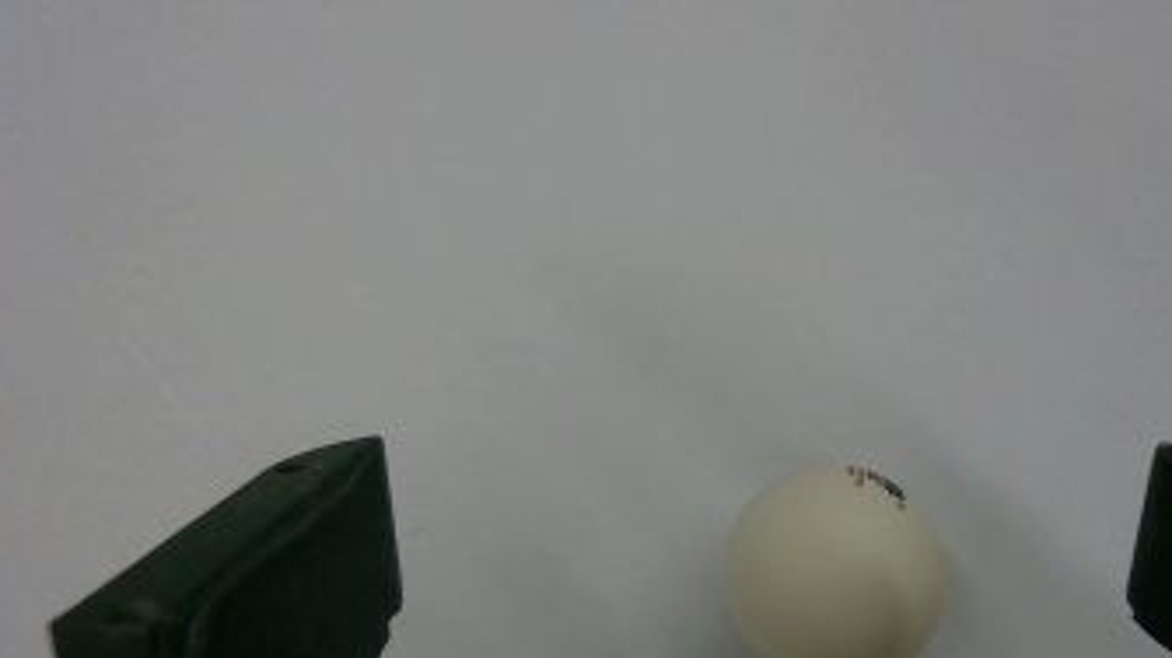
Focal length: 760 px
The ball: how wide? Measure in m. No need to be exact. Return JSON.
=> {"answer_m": 0.04}
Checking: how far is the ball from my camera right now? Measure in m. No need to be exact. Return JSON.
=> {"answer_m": 0.13}
